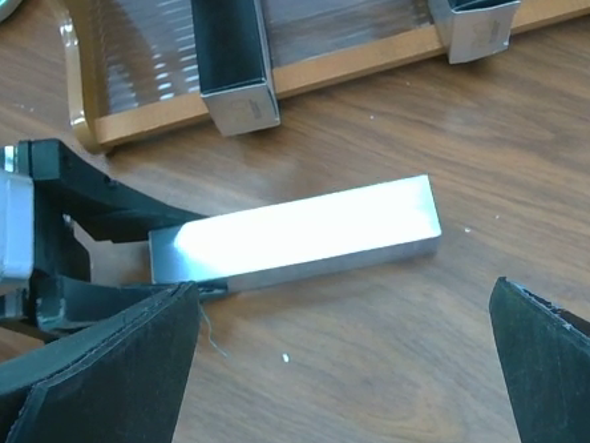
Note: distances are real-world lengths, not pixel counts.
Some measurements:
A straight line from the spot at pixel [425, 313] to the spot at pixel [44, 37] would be thirty-eight centimetres long.
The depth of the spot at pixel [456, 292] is thirty-one centimetres.
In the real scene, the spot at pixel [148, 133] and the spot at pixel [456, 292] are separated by twenty-four centimetres, point to point.
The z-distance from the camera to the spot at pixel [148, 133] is thirty-eight centimetres.
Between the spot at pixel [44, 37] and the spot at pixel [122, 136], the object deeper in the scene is the spot at pixel [44, 37].
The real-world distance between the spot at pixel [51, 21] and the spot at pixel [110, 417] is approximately forty-five centimetres.
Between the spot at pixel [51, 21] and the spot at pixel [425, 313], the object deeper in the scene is the spot at pixel [51, 21].
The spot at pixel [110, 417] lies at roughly ten centimetres from the camera.
